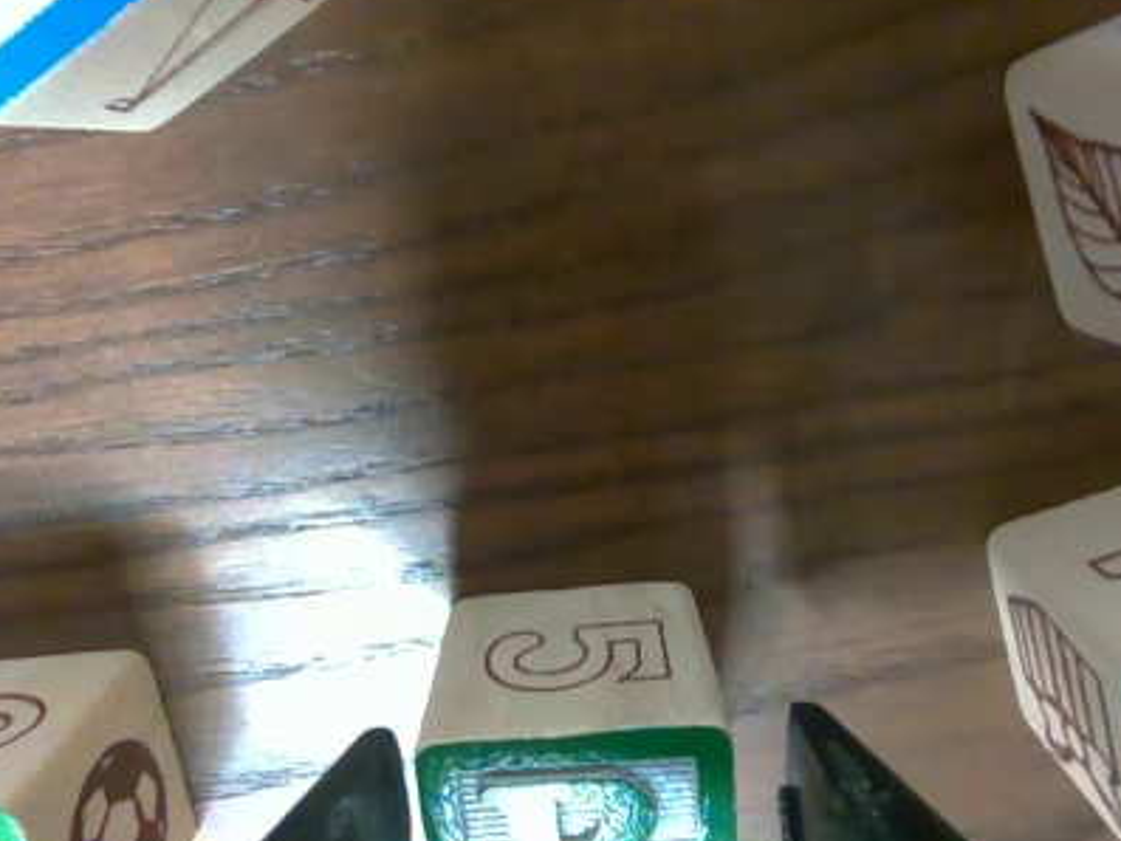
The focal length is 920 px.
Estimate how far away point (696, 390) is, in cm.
10.6
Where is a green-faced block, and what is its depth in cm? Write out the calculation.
Position in the image: (574, 760)
Edges: (423, 786), (733, 774)
Size in pixels = √((733 - 423)² + (786 - 774)²) = 310 px
Actual size ≈ 2.9 cm
Depth = focal length × actual size / size in pixels = 920 × 2.9 / 310 = 8.6 cm
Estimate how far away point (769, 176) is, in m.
0.098
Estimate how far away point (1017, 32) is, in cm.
9.4
